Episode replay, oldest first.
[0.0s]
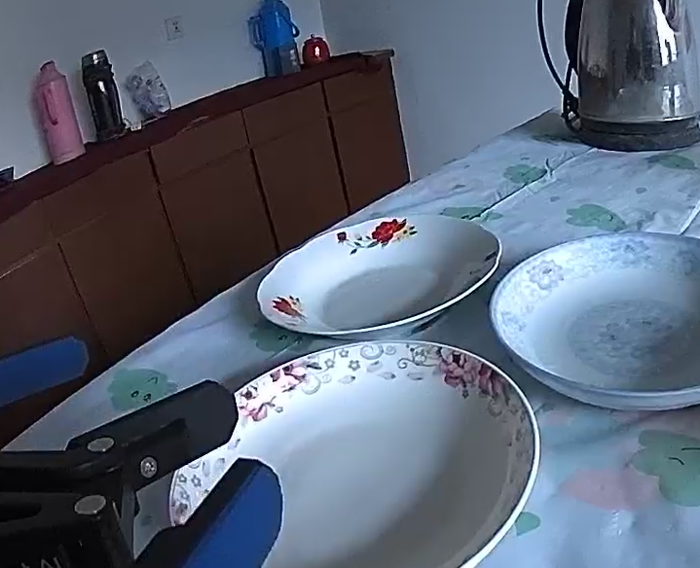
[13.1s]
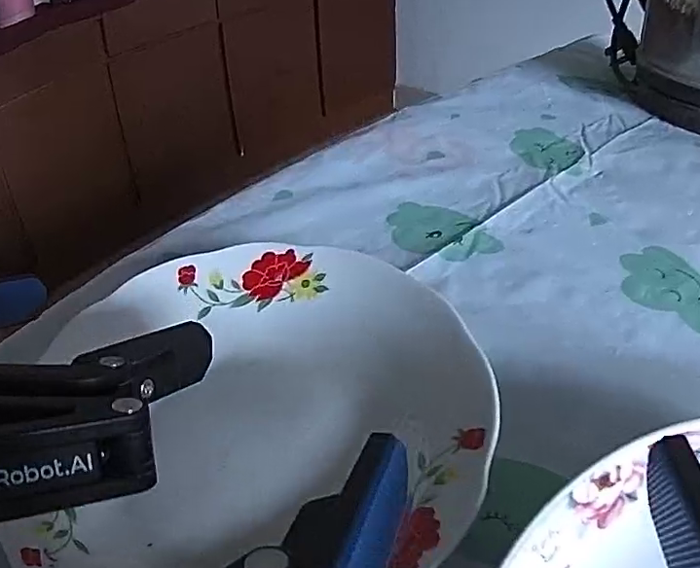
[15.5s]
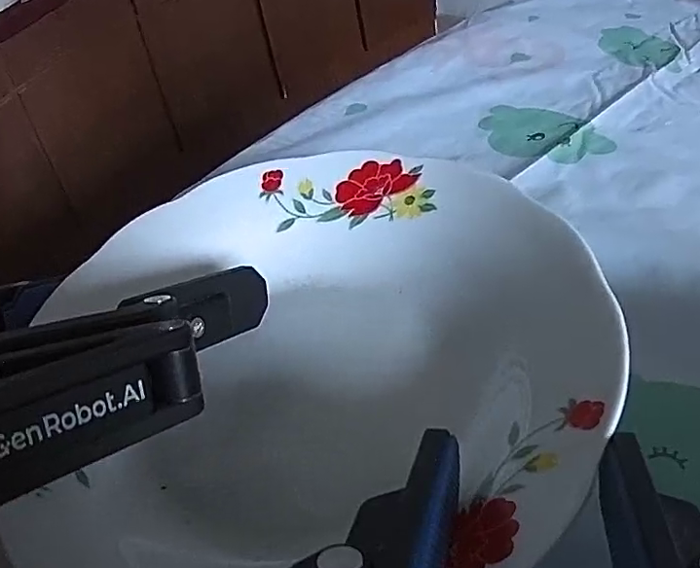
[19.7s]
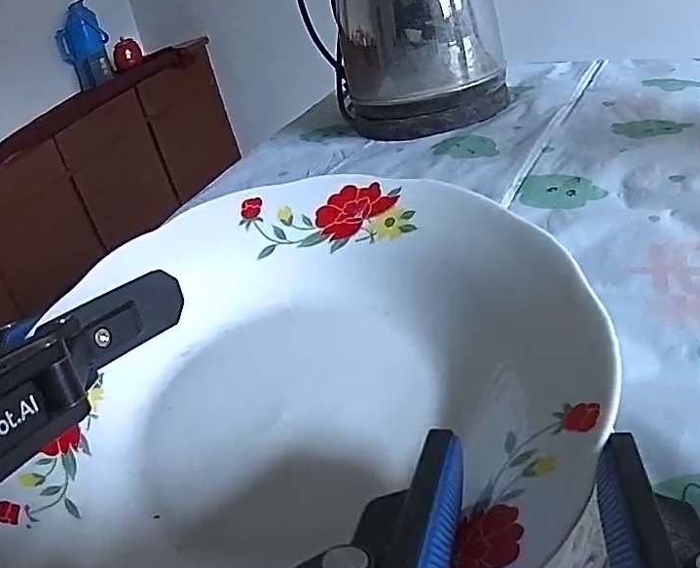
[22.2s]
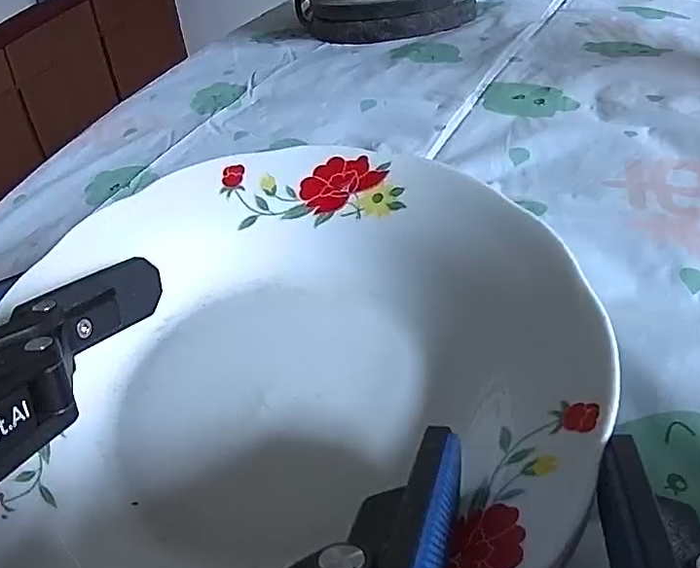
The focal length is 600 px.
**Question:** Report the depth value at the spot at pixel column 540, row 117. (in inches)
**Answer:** 12.6

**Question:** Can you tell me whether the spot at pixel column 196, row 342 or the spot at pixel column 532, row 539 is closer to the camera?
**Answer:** spot at pixel column 532, row 539

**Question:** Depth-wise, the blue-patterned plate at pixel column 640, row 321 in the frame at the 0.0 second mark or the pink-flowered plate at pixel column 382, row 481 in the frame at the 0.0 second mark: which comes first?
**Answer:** pink-flowered plate

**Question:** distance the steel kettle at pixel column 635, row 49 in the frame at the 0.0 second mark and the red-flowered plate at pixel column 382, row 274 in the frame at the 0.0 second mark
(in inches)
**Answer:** 16.6

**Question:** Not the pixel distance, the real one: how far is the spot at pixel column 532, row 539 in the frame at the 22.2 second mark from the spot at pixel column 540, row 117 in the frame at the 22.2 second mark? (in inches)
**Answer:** 10.8

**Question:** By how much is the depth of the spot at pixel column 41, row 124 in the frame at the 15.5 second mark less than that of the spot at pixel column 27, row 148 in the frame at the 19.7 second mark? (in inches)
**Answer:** 10.3

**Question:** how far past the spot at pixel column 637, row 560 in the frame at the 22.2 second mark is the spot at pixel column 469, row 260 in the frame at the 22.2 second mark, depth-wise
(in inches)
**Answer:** 4.1

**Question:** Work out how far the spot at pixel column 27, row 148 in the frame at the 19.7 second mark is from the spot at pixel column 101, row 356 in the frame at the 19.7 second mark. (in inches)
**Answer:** 76.3

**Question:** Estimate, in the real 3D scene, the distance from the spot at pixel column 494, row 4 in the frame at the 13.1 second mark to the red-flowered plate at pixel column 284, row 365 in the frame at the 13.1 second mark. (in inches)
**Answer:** 80.2

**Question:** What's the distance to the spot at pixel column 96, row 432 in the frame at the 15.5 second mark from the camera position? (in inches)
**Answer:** 3.9

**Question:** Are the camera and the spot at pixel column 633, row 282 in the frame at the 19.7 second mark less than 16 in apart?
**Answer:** Yes.

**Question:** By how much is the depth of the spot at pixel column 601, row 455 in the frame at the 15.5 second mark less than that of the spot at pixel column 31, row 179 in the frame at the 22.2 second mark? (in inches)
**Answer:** 12.2

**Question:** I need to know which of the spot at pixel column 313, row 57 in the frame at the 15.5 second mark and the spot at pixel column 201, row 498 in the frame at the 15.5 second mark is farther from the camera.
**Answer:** spot at pixel column 313, row 57 in the frame at the 15.5 second mark

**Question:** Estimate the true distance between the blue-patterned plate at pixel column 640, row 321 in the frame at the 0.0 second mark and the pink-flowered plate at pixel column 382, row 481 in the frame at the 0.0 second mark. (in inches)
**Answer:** 7.3

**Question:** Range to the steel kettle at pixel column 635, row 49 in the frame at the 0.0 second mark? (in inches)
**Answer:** 23.7

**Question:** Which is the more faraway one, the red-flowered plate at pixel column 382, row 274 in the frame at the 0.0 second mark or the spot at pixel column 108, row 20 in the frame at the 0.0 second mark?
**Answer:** spot at pixel column 108, row 20 in the frame at the 0.0 second mark

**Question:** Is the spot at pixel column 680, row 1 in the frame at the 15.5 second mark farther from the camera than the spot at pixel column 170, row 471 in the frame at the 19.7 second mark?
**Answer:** Yes.

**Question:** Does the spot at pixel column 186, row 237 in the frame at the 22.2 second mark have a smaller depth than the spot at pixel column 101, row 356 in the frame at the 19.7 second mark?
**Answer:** No.

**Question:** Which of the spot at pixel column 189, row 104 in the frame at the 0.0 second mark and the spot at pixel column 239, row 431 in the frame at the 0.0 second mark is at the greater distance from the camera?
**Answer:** spot at pixel column 189, row 104 in the frame at the 0.0 second mark

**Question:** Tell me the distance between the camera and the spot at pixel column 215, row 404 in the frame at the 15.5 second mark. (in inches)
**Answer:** 7.1

